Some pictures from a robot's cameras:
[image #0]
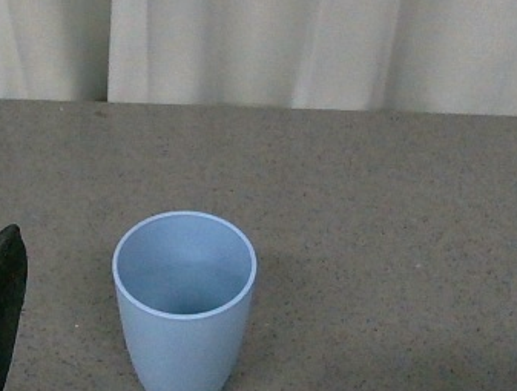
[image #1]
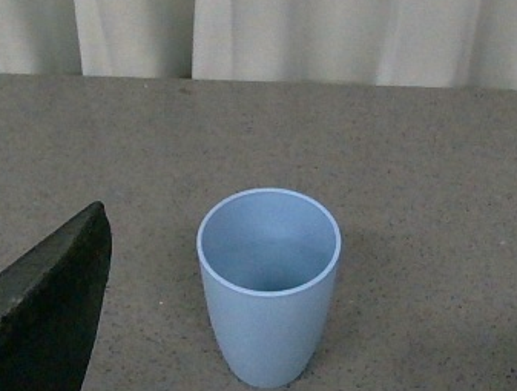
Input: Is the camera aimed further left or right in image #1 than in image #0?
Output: Left
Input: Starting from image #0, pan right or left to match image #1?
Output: Left
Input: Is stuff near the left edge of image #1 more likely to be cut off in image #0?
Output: Yes
